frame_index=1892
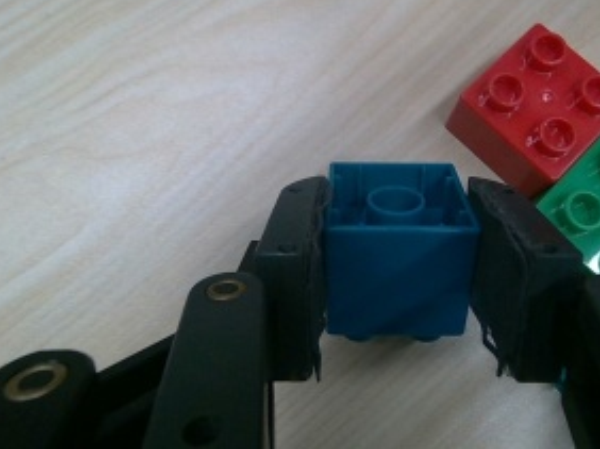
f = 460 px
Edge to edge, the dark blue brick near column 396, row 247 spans 2.7cm.
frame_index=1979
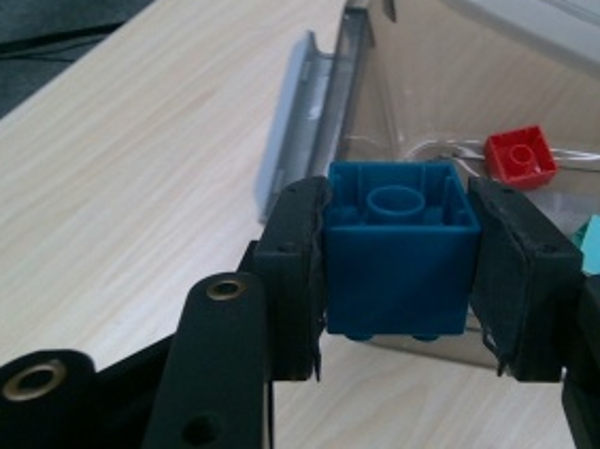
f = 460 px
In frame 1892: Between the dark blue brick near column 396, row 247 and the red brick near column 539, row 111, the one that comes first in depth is the dark blue brick.
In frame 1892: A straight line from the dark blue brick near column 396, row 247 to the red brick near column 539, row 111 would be 5.7cm long.
